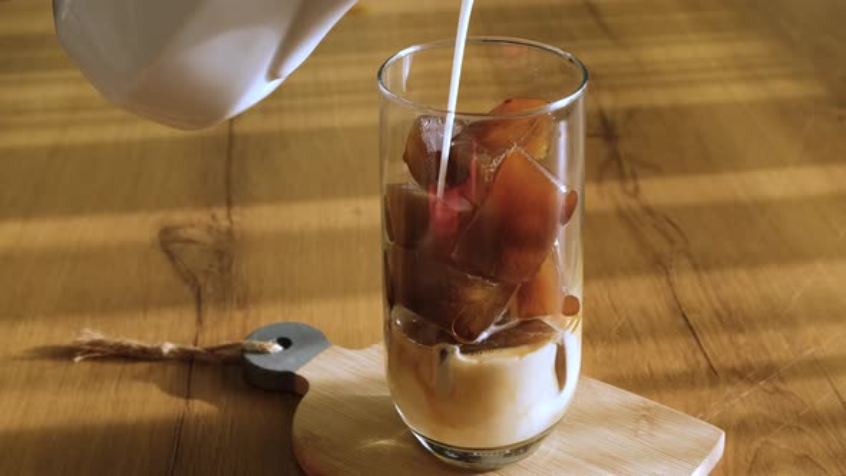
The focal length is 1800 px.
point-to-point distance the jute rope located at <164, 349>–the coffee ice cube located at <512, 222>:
19.1 cm.
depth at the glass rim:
64.1 cm.
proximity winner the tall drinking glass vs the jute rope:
The tall drinking glass.
